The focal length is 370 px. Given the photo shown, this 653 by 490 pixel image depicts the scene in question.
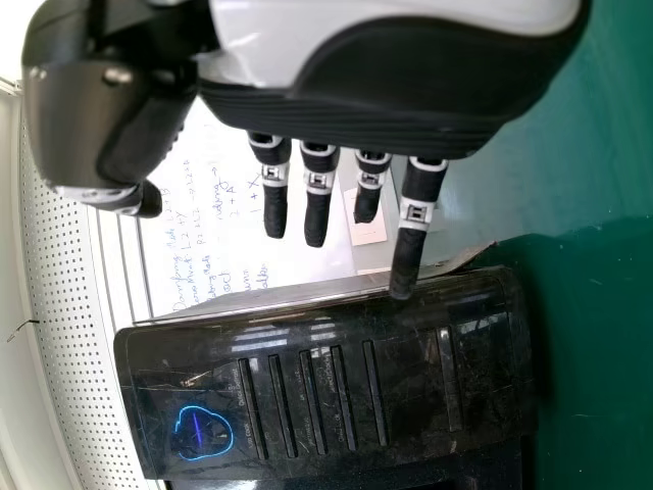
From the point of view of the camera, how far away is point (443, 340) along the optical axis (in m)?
0.205

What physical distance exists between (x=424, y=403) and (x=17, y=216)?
0.995 meters

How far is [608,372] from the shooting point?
0.141 m

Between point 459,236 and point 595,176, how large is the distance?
215 mm

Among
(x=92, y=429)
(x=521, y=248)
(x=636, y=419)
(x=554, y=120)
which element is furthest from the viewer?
(x=92, y=429)

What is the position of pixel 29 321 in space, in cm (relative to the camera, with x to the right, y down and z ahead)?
(-73.5, 23.7, 67.0)

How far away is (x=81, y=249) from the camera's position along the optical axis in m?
0.723

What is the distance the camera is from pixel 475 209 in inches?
12.10

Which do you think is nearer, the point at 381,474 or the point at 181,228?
the point at 381,474

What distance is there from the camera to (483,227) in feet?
0.967

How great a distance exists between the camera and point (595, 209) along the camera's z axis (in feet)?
0.485

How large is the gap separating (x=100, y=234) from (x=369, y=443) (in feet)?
2.583

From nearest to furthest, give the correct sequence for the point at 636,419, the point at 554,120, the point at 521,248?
1. the point at 636,419
2. the point at 554,120
3. the point at 521,248

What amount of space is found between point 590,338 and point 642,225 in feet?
0.234

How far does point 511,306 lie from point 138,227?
0.783 m

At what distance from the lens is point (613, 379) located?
5.40 inches

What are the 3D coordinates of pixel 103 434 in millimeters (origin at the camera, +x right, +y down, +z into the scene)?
(-537, 485, 654)

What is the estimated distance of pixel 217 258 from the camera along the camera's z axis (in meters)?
0.770

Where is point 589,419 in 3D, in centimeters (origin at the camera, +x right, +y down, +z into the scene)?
(13.4, 10.7, 15.5)

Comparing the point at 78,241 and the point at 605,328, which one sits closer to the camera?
the point at 605,328

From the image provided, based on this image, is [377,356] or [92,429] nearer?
[377,356]

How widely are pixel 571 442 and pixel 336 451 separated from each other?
5.58 inches

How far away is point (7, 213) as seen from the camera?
0.671 m
